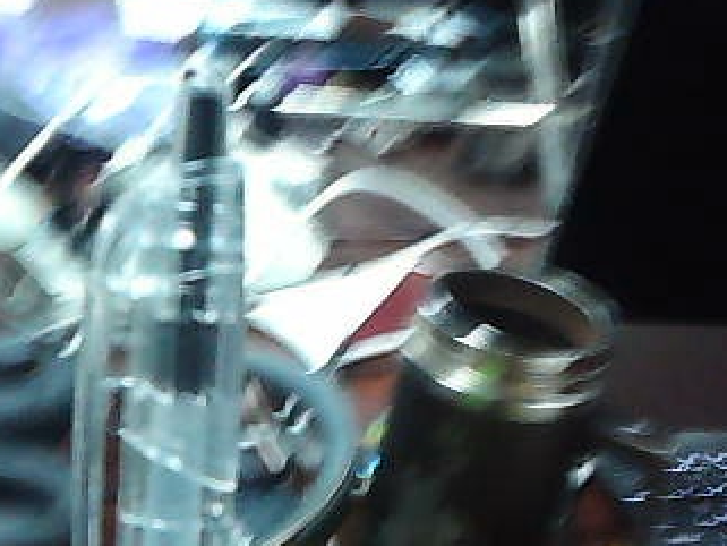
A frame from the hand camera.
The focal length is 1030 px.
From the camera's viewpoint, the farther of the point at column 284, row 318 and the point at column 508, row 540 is the point at column 284, row 318.
